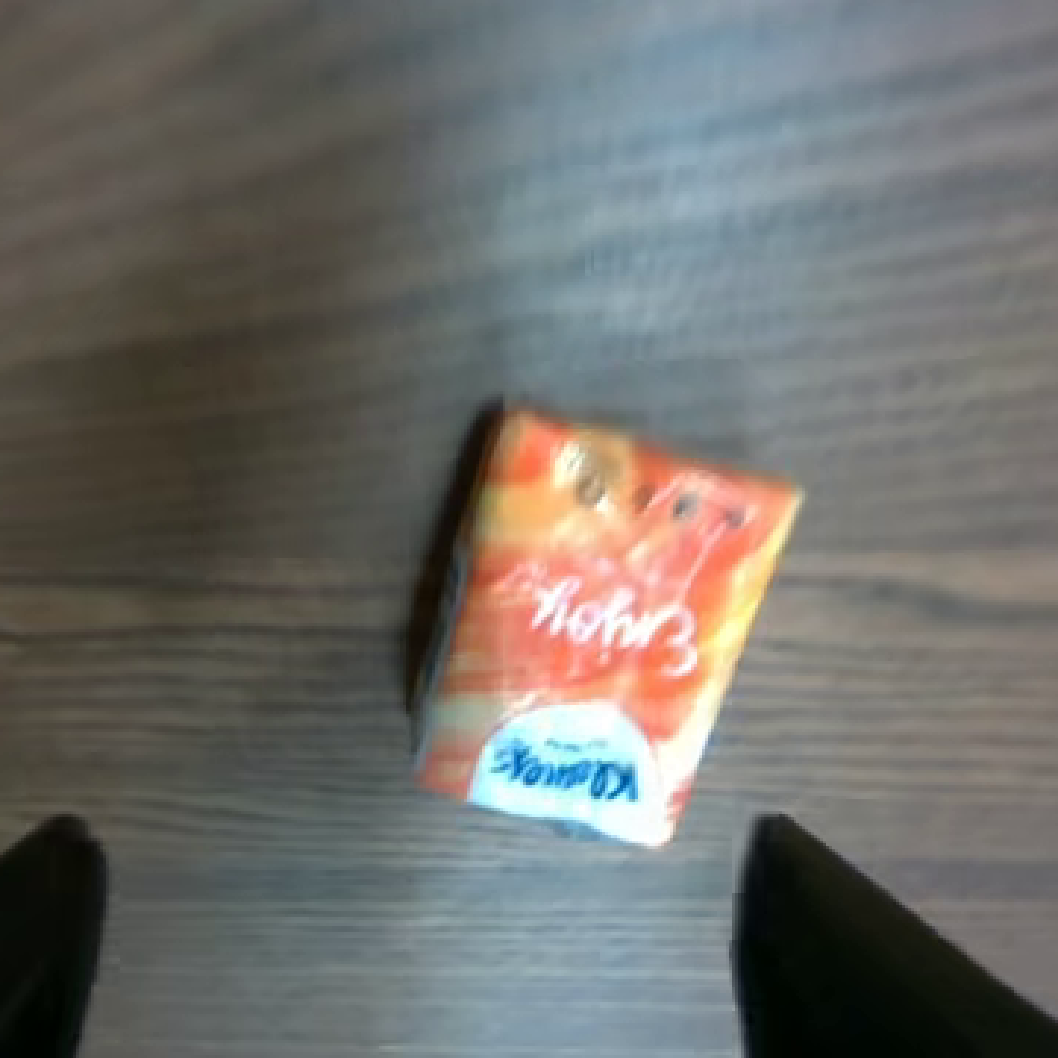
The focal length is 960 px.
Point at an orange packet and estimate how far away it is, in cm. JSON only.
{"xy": [621, 539], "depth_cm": 16.5}
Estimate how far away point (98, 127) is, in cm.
17.5
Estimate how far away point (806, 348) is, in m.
0.18
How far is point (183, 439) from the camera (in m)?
0.19
